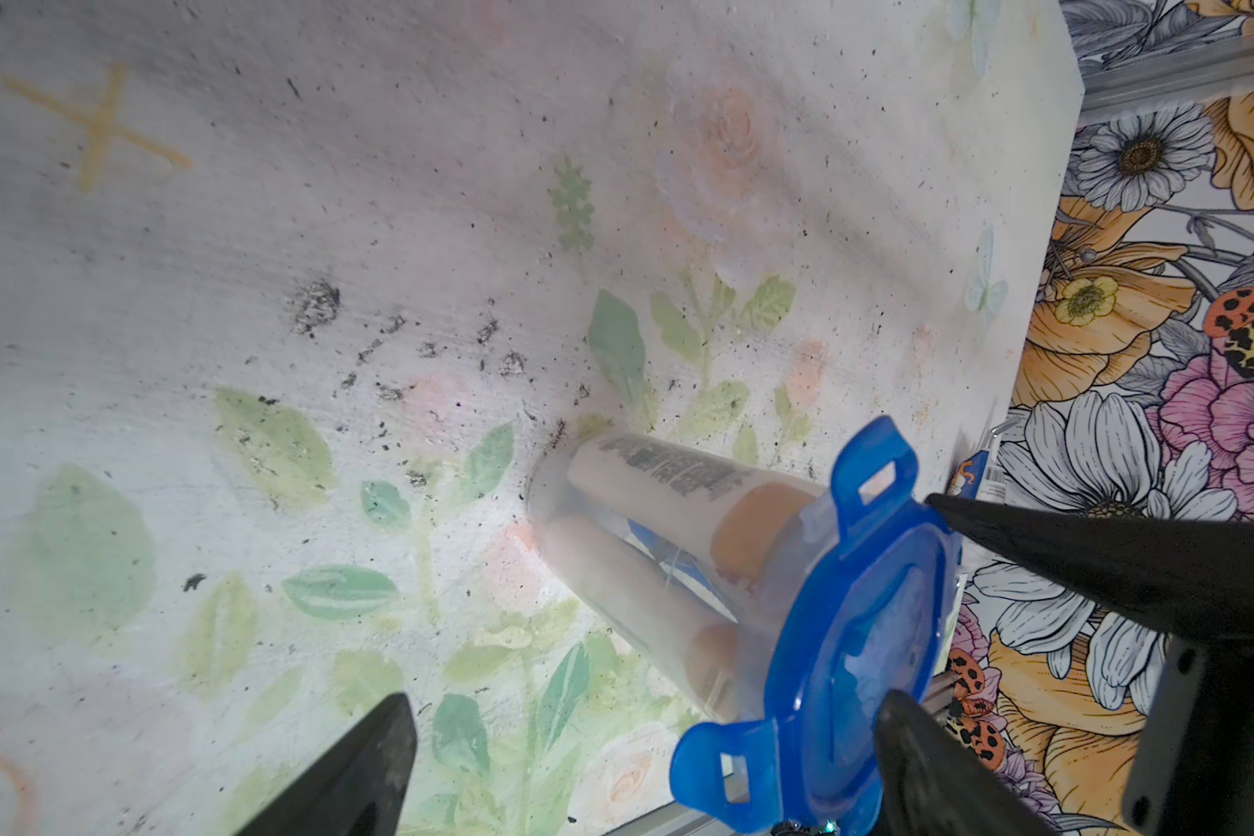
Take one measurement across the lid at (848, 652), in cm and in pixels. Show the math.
Real size ~ 9.2 cm
Endpoints: (749, 831), (929, 508)
Apparent size = sqrt((929 - 749)**2 + (831 - 508)**2) = 370 px
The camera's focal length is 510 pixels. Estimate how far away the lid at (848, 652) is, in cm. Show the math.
Depth = focal length * real size / apparent size = 510 * 9.2 / 370 = 12.7 cm
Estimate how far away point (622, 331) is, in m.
0.244
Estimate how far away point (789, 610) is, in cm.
13.0
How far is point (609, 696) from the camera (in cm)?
28.1
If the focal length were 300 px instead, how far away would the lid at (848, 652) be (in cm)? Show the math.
Depth = focal length * real size / apparent size = 300 * 9.2 / 370 = 7.5 cm
